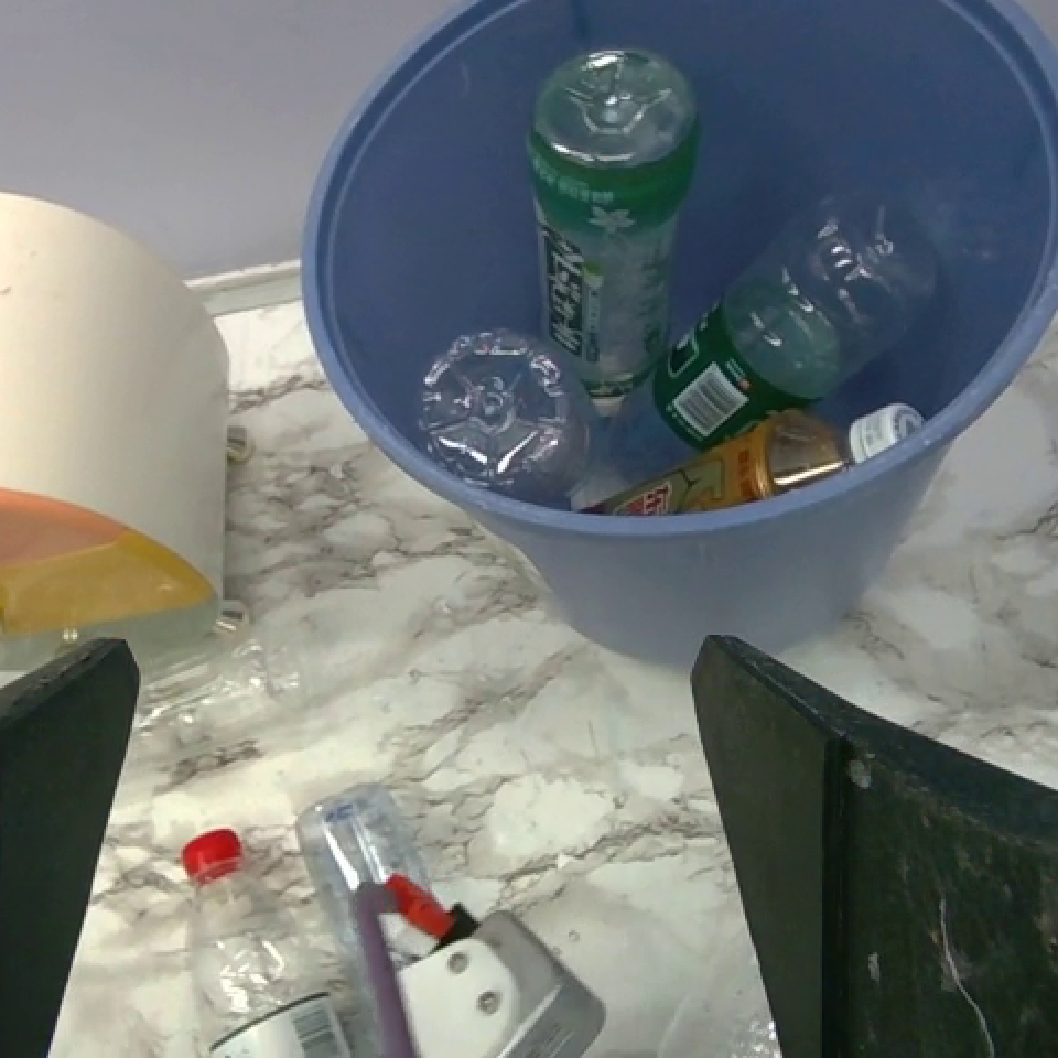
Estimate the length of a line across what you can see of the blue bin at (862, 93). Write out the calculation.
Physical span ≈ 21.6 cm
Edge pixels: (311, 331), (1043, 331)
Span in the image = 1043 - 311 = 732 px
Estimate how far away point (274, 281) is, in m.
0.719
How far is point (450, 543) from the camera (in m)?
0.588
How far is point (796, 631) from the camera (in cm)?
45.2
